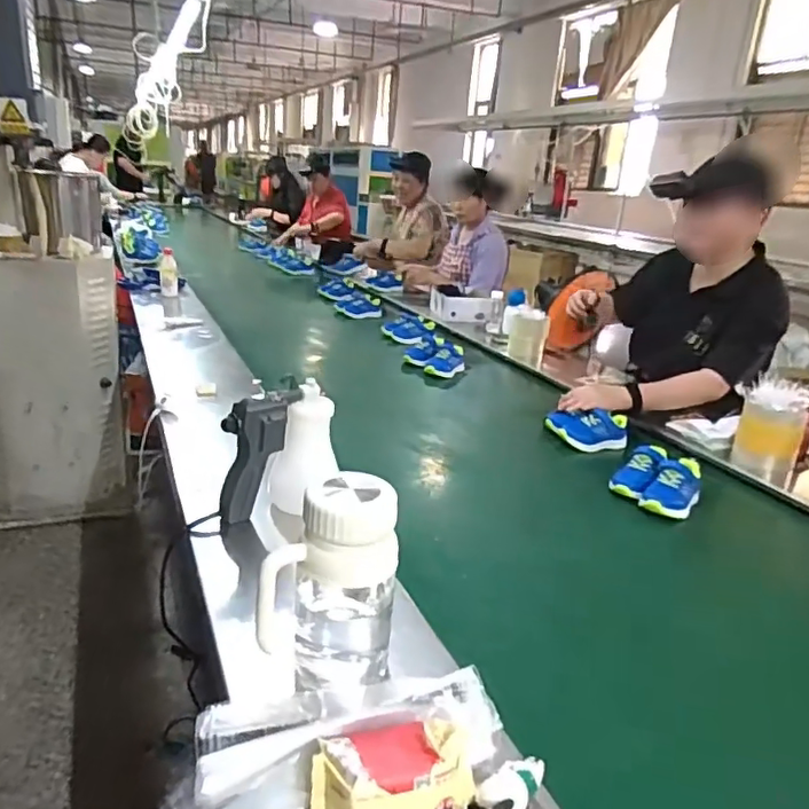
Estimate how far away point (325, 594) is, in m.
0.59
